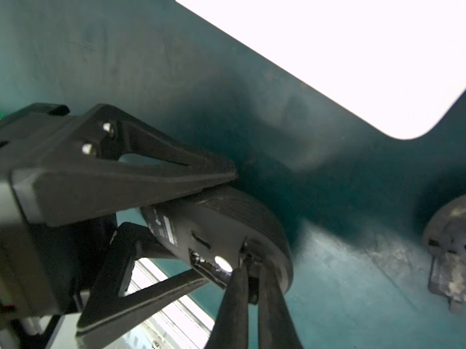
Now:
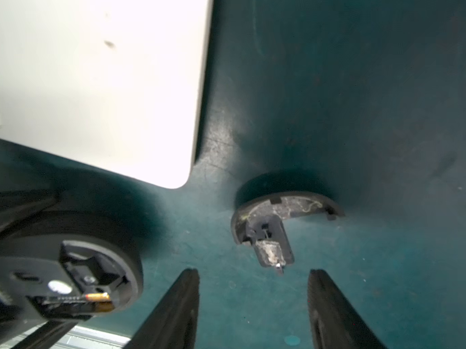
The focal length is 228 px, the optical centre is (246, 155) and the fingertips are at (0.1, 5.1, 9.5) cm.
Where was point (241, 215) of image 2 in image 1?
[454, 208]
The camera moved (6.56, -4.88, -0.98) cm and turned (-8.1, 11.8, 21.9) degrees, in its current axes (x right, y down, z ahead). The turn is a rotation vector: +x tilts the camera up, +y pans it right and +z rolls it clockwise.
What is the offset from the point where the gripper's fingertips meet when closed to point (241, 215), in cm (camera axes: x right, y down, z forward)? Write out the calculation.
In image 1: (454, 208)
Lens distortion: small
With the camera's turn undone = (454, 208) rotated by (8.1, -11.8, -21.9) degrees = (380, 109)
Shift in x = 380 - 241 = 139 px
Pixels from centre = 380 - 246 = 134 px
Depth = (focal length * move right - pixels from centre * move ahead) / shift = (228 * 6.56 - 134 * (-0.98)) / 139 = (1495.68 - (-131.32)) / 139 = 1627 / 139 = 11.7 cm
Right of the camera ~ -0.3 cm
Down from the camera ~ 2.9 cm
Offset = (right, down, depth) - fingertips = (-0.3, 2.9, 11.7) - (0.1, 5.1, 9.5) = (-0.4, -2.2, 2.2) cm
Would closing now pinch that exact spot? no
